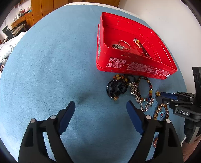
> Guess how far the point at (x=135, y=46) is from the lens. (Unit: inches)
It's 9 in away.
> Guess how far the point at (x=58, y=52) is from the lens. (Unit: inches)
It's 6 in away.
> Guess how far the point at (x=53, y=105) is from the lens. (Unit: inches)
It's 4 in away.
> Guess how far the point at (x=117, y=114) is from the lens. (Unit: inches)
It's 5 in away.
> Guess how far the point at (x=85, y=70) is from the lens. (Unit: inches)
It's 6 in away.
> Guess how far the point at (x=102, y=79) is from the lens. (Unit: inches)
It's 6 in away.
